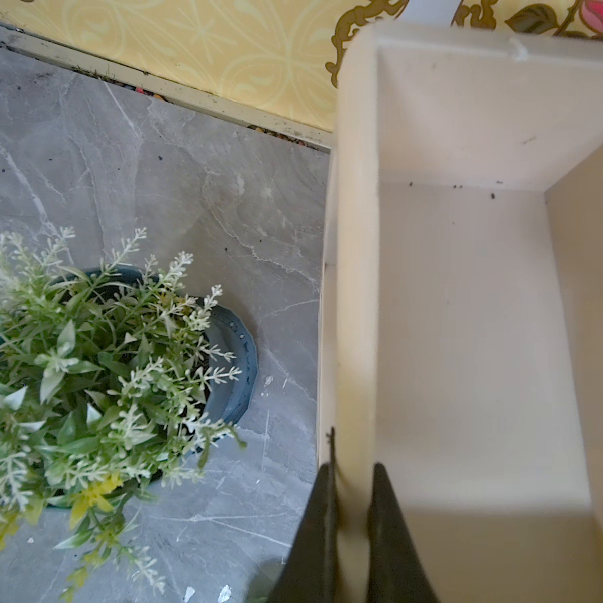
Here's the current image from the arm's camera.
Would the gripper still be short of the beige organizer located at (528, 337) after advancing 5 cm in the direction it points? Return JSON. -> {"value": true}
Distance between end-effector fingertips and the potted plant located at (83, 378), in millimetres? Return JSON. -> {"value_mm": 150}
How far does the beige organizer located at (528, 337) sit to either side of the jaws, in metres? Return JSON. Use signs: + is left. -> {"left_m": -0.087}
